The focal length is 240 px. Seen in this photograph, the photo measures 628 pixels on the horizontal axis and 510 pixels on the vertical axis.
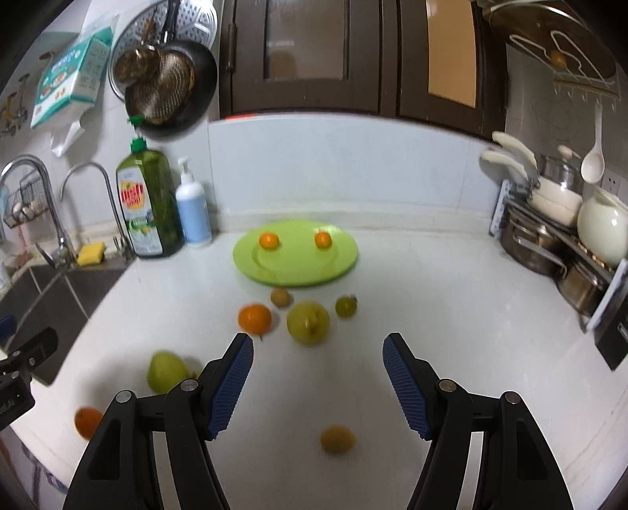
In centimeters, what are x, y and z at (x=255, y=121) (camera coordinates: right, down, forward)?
(-11.8, -27.0, 42.9)

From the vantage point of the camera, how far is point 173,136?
42.0 cm

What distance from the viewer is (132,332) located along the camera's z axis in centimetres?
26.6

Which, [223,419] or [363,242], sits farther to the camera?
[363,242]

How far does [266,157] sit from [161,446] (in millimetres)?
505

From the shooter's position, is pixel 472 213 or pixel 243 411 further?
pixel 472 213

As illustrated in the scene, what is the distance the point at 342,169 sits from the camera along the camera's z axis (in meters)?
0.493

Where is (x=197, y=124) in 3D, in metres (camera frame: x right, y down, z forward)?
(-0.243, -0.276, 0.417)

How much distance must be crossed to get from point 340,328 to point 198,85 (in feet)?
1.613

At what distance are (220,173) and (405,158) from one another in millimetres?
403

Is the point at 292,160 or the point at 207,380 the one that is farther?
the point at 292,160

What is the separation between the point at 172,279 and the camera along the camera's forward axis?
37.7 cm

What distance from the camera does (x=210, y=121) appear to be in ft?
1.400

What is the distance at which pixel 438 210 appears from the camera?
540mm

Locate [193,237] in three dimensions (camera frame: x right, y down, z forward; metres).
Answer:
(-0.242, -0.038, 0.448)

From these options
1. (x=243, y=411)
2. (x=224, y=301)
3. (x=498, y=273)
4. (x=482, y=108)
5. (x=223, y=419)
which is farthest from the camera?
(x=482, y=108)

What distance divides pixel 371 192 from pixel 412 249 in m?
0.154

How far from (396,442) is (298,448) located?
0.293 feet

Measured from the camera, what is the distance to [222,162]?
1.532 feet

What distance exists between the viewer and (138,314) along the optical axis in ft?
0.974

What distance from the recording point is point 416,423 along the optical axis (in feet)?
0.202

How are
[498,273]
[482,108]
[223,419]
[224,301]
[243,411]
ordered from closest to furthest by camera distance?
[223,419]
[243,411]
[224,301]
[498,273]
[482,108]

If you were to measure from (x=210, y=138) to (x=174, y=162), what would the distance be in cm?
10.1
